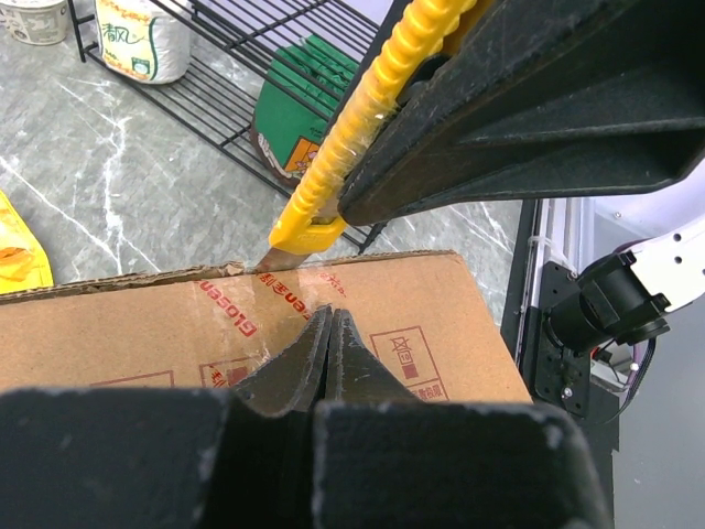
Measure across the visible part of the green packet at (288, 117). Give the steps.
Physical span ≈ 14.8 cm
Opposite edges: (266, 164), (325, 41)
Span in the image = √((325 - 266)² + (164 - 41)²) = 136 px
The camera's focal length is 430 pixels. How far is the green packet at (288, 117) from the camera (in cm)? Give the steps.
Distance from the camera = focal length × physical span / span in the image = 430 × 14.8 / 136 = 46.8 cm
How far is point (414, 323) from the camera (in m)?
0.16
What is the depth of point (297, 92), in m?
0.42
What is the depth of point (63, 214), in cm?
42.0
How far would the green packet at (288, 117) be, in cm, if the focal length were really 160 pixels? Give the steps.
Distance from the camera = focal length × physical span / span in the image = 160 × 14.8 / 136 = 17.4 cm
